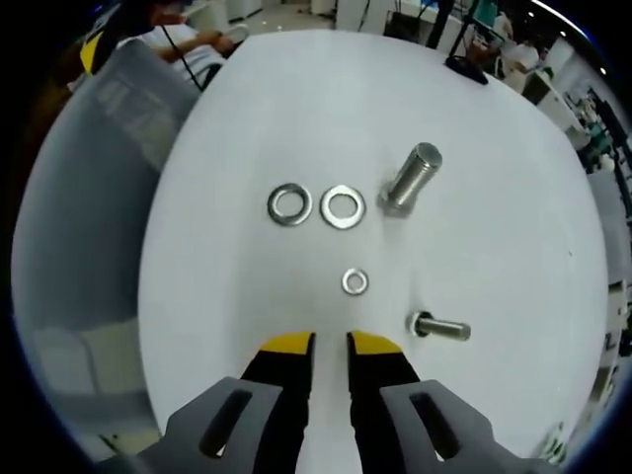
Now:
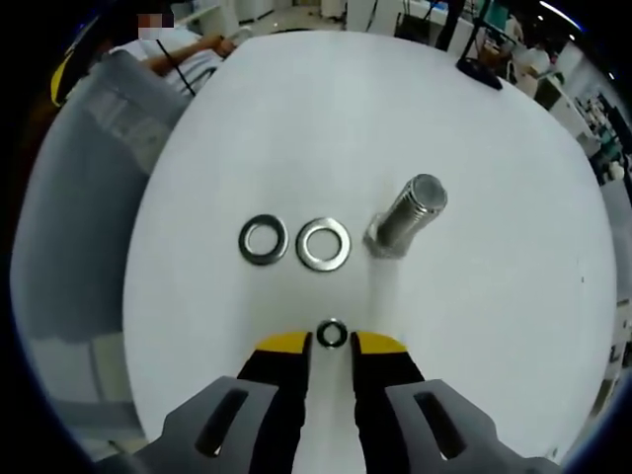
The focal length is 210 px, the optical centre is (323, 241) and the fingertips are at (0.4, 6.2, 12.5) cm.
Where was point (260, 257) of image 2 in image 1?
[287, 218]
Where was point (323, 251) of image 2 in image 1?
[342, 211]
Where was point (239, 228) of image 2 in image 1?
[267, 195]
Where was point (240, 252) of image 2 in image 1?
[269, 215]
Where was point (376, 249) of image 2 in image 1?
[387, 208]
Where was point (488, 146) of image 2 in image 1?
[475, 132]
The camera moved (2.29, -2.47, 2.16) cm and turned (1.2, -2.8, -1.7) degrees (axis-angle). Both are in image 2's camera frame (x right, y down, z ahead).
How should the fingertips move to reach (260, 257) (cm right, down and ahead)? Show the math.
In image 1: (287, 218)
Lens distortion: small
Corrected for the turn = (287, 218) rotated by (-1.2, 2.8, 1.7) degrees = (298, 222)
Parallax in x = 298 − 260 = 38 px
Pixels from centre = 298 − 323 = -25 px
Depth = (focal length × move right − pixels from centre × move ahead) ÷ parallax = (210 × 2.29 − (-25) × 2.16) ÷ 38 = (480.9 − (-54)) ÷ 38 = 534.9 ÷ 38 = 14.1 cm
Right of the camera ≈ -4.4 cm
Down from the camera ≈ 1.1 cm
From the fingertips = (right, down, depth) − fingertips = (-4.4, 1.1, 14.1) − (0.4, 6.2, 12.5) = (-4.8, -5.1, 1.6) cm
Between the fingers? no
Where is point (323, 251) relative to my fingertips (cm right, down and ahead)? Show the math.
In image 1: (342, 211)
Lens distortion: small
Corrected for the turn = (342, 211) rotated by (-1.2, 2.8, 1.7) degrees = (353, 216)
Parallax in y = 216 − 251 = -35 px
Pixels from centre = 216 − 241 = -25 px
Depth = (focal length × move down − pixels from centre × move ahead) ÷ parallax = (210 × (-2.47) − (-25) × 2.16) ÷ (-35) = (-518.7 − (-54)) ÷ (-35) = -464.7 ÷ (-35) = 13.3 cm
Right of the camera = (x − centre x) × depth ÷ focal length = (323 − 323) × 13.3 ÷ 210 = 0.0 cm
Down from the camera = (y − centre y) × depth ÷ focal length = (251 − 241) × 13.3 ÷ 210 = 0.6 cm
From the fingertips = (right, down, depth) − fingertips = (0.0, 0.6, 13.3) − (0.4, 6.2, 12.5) = (-0.4, -5.6, 0.8) cm
Between the fingers? no
